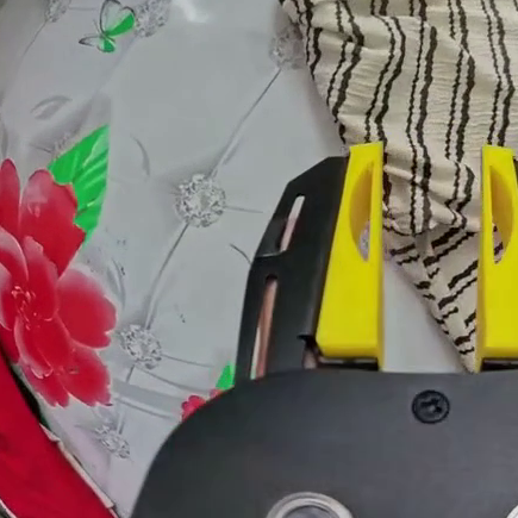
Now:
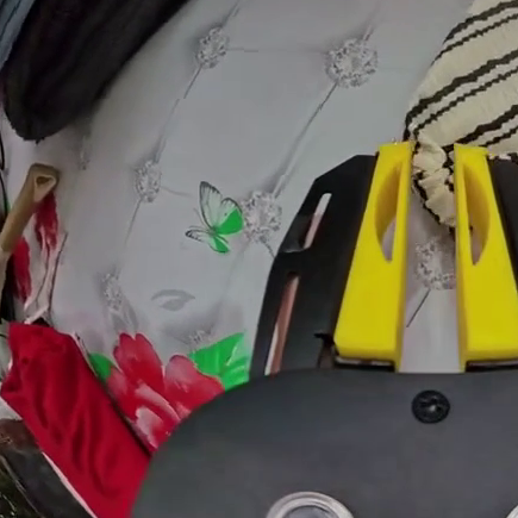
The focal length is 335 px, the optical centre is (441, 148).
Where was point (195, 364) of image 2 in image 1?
[53, 176]
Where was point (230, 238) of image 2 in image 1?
[118, 38]
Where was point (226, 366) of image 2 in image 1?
[82, 166]
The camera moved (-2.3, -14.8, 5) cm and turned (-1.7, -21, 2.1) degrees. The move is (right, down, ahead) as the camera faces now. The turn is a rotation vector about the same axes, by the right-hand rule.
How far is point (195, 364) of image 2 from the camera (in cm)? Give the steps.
Match in image 1: (53, 176)
Lens distortion: too large to triangulate
Depth ≈ 19.1 cm
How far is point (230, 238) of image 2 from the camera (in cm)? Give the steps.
Match in image 1: (118, 38)
Lens distortion: too large to triangulate
Depth ≈ 20.6 cm
